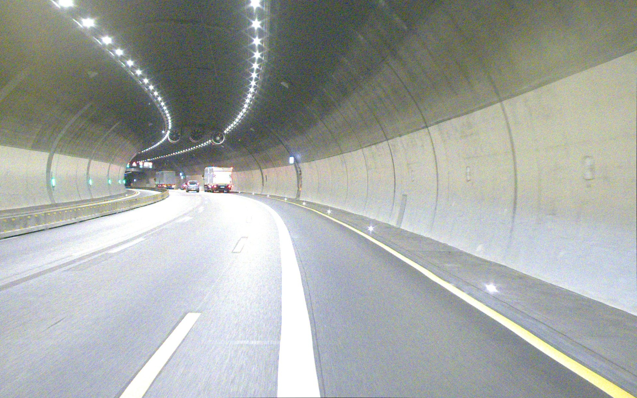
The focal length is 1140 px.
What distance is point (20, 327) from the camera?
11851 mm

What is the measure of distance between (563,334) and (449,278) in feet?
24.2

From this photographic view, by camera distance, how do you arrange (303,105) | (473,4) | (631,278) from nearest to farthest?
(631,278)
(473,4)
(303,105)

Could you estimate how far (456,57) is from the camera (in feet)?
76.7

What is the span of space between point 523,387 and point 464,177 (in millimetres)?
19255

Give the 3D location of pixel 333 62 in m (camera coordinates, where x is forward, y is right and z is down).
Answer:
(41.64, 0.65, -4.83)

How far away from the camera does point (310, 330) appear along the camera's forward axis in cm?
1191

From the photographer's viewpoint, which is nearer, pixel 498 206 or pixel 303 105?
pixel 498 206

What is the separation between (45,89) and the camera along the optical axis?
50.9m

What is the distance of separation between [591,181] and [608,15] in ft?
11.2

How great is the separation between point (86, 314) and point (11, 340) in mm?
2135

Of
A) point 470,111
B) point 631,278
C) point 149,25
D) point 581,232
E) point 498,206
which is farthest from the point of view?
point 149,25

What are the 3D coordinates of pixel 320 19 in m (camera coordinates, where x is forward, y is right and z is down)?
(34.51, 0.14, -5.29)

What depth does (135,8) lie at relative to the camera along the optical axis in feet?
140

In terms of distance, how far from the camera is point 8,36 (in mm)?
38889

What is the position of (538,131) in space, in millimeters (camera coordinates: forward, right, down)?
(19154, 3741, -1059)

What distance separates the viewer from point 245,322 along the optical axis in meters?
12.5

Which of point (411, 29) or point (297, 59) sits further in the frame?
point (297, 59)

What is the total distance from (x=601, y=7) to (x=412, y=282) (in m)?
6.16

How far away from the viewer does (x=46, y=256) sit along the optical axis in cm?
2293

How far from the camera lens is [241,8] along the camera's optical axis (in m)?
40.6

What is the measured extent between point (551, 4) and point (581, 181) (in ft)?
9.32

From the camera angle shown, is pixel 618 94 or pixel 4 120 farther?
pixel 4 120
